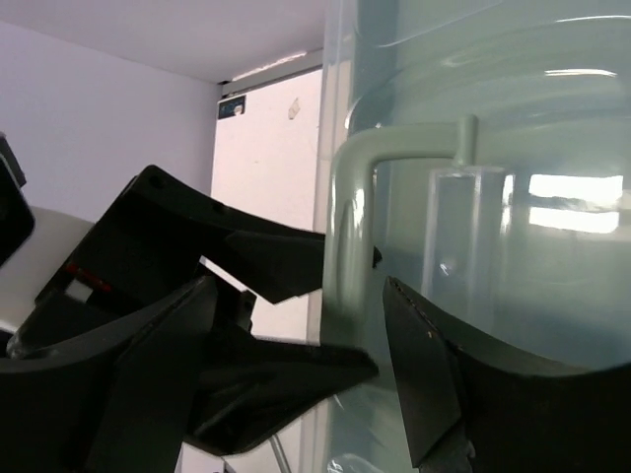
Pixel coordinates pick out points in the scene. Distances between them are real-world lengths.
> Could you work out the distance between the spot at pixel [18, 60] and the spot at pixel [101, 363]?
29.8 in.
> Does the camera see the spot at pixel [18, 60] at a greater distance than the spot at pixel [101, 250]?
Yes.
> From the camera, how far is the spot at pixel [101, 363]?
2.8 in.
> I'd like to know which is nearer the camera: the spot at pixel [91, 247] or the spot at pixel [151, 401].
The spot at pixel [151, 401].
